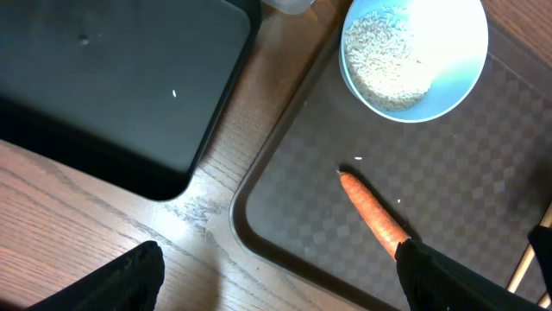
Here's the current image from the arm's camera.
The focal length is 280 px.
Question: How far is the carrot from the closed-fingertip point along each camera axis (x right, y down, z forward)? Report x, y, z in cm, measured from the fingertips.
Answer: [10.8, 4.0, 17.2]

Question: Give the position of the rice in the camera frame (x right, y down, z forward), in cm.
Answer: [9.5, -8.1, 24.8]

